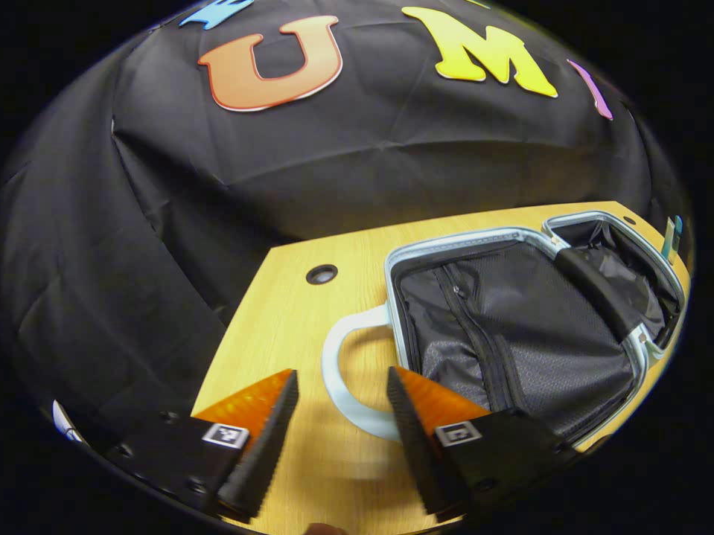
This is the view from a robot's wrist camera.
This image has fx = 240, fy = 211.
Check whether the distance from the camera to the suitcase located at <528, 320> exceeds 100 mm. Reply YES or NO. YES
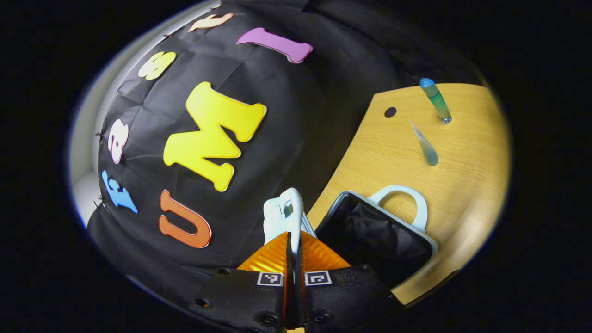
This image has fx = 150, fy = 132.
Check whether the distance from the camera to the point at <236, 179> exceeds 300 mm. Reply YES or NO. YES
